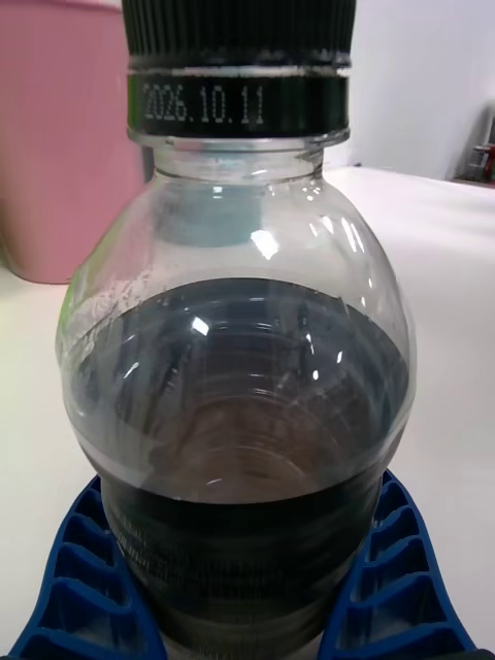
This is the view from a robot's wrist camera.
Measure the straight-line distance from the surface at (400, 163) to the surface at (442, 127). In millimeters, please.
229

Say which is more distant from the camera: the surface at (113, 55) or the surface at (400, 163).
surface at (400, 163)

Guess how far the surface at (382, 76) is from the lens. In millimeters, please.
873

